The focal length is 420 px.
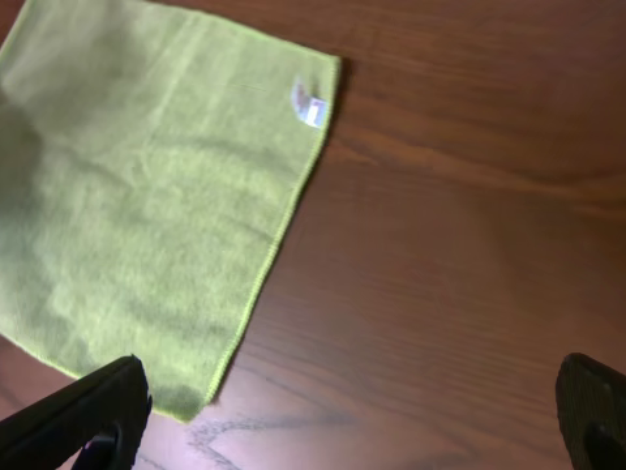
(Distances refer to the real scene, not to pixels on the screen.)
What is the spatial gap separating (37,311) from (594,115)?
1.474 feet

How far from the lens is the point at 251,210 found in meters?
0.33

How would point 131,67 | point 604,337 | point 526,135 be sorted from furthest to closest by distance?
point 131,67 > point 526,135 > point 604,337

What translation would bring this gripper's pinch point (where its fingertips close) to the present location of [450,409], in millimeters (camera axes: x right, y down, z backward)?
(86, 84, -186)

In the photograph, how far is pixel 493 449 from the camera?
0.27 meters

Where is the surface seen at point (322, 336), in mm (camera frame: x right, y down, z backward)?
(8, 72, -304)

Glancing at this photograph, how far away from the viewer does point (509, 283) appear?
0.28m

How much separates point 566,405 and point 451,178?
23.4 centimetres

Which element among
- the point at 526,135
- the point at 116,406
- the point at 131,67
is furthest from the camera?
the point at 131,67

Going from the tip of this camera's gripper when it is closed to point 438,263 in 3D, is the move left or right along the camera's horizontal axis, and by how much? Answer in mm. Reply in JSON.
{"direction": "right", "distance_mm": 83}

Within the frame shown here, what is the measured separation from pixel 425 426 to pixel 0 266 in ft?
1.16

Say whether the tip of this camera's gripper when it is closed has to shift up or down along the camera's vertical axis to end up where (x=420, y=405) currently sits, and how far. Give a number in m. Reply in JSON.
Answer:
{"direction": "down", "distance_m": 0.082}

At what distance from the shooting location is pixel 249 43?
13.75 inches

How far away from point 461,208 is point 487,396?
131 mm

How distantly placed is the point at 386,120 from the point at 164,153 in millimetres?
178

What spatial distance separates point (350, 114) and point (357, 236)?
0.10 metres

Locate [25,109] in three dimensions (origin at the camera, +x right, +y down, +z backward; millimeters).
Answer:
(-246, -108, -380)

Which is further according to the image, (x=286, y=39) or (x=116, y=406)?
(x=286, y=39)

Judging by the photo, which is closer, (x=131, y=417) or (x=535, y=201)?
(x=131, y=417)

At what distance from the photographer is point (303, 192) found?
0.32m

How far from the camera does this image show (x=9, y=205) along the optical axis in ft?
1.21

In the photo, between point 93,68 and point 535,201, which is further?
point 93,68

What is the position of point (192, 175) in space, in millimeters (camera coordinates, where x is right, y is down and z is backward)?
(-94, -47, -341)

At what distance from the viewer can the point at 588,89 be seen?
29.4 cm

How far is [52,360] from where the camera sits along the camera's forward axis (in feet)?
1.11

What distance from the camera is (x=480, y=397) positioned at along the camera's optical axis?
278mm

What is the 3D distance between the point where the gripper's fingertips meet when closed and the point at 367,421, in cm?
21.9
